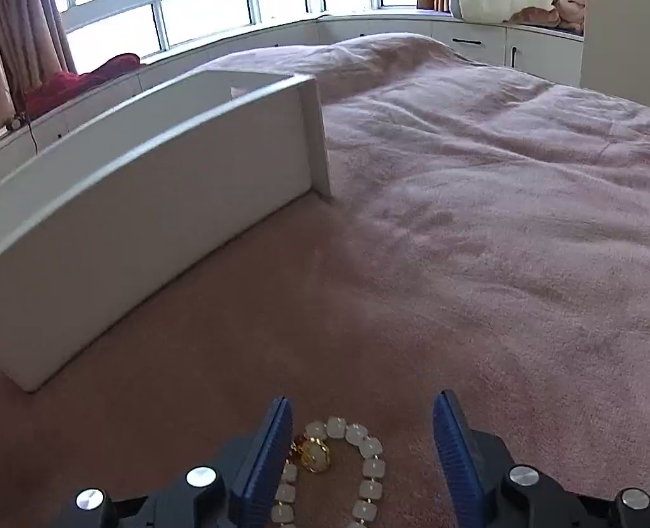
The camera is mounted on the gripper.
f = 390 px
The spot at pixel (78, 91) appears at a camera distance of 123cm.
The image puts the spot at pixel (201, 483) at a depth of 7cm.
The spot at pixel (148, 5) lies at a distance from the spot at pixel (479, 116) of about 223cm.
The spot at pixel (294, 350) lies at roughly 21cm from the camera.
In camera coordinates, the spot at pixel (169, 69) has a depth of 146cm.
